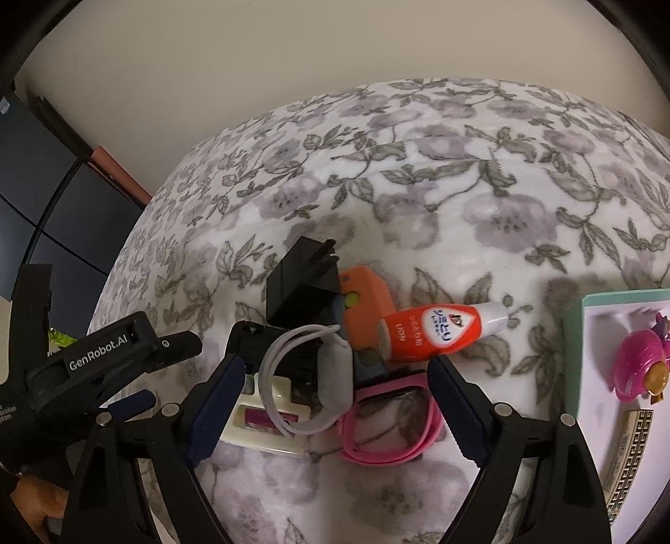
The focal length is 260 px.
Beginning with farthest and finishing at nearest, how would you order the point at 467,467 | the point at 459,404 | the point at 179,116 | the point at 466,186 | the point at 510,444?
the point at 179,116 → the point at 466,186 → the point at 467,467 → the point at 459,404 → the point at 510,444

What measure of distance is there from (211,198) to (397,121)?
291 mm

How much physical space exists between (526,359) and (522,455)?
8.9cm

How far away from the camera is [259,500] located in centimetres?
13.3

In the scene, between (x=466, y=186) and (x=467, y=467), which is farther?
(x=466, y=186)

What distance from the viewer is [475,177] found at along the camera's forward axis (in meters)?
0.174

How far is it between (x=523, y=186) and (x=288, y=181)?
0.740ft

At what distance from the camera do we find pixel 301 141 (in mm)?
311

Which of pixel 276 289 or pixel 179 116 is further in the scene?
pixel 179 116

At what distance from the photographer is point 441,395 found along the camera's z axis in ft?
0.307

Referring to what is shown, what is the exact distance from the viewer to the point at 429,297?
0.155 metres

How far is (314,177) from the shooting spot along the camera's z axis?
0.804 feet

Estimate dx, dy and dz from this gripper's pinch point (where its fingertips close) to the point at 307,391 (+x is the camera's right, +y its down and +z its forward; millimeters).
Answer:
(-17, 27, 18)

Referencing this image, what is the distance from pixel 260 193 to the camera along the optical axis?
0.951ft

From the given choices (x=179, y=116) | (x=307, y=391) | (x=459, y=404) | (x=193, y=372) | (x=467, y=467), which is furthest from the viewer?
(x=179, y=116)

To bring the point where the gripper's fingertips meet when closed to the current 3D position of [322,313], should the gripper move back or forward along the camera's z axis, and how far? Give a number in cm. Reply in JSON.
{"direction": "forward", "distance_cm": 3.3}

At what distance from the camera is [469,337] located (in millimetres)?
115

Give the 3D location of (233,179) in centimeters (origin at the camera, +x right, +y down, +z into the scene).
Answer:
(-15.4, -16.5, 34.7)

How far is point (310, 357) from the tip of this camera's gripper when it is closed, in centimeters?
2.5

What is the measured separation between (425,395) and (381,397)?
0.084ft

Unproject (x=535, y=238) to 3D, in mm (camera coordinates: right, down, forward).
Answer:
(140, -34, 135)

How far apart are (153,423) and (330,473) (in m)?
0.115

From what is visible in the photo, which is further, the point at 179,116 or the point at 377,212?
the point at 179,116

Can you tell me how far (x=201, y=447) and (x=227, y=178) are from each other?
39.4cm

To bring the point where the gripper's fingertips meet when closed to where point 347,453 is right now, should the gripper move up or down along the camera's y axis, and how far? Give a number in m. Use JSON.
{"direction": "down", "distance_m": 0.057}

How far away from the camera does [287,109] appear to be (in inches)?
16.05

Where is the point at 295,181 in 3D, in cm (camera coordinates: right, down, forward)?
(-4.0, -11.0, 24.9)
